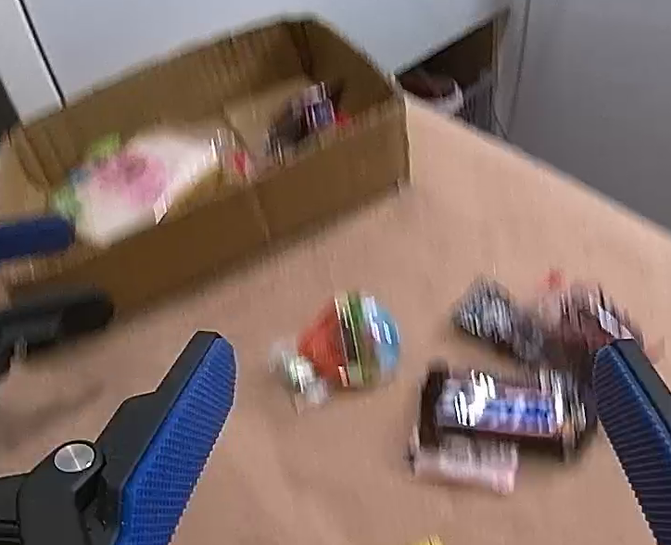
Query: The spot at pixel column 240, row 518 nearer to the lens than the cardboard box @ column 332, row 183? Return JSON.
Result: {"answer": true}
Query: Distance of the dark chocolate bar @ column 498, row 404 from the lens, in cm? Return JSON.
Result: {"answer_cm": 25.8}
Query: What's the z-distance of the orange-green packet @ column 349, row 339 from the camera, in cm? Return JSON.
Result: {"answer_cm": 29.5}
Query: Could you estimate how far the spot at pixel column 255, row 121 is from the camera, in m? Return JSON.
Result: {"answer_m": 0.446}
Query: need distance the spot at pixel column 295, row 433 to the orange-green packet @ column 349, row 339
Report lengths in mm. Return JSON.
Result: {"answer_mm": 56}
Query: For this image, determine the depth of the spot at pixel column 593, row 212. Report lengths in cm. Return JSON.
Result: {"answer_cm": 34.3}
